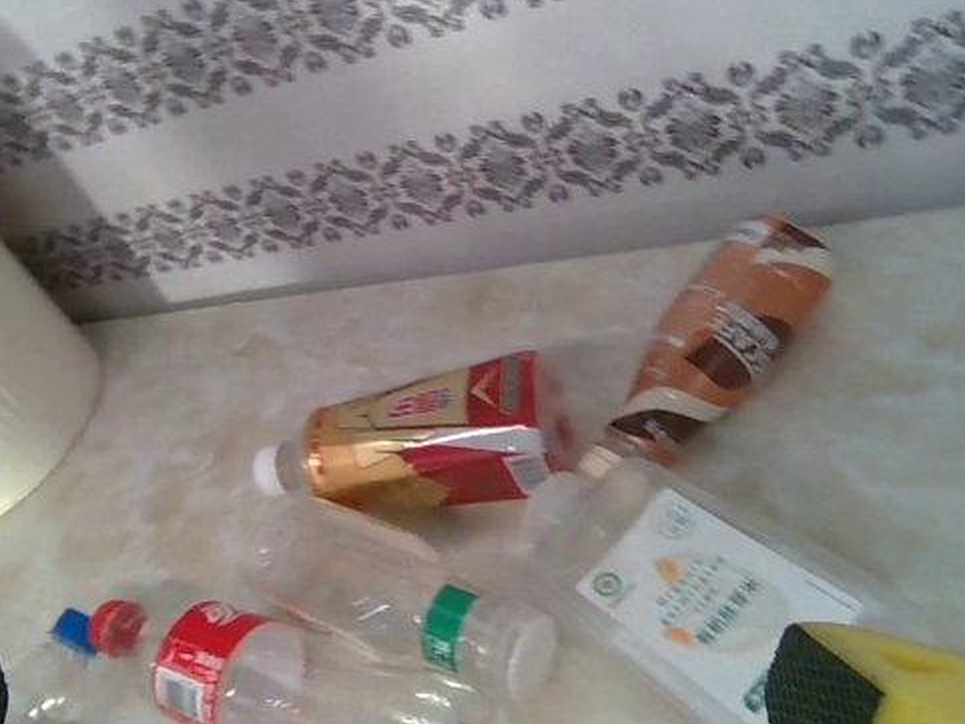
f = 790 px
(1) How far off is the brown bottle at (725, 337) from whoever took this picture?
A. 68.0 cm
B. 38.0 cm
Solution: B
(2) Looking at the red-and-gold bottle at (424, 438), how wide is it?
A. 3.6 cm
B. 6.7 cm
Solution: B
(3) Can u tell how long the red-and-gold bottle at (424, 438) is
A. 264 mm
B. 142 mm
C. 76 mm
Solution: B
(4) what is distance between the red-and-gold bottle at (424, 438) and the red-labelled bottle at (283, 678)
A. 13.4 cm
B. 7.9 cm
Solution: A
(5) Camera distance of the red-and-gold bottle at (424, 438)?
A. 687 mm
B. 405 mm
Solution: B
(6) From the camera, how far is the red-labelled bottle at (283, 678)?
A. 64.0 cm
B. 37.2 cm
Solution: B
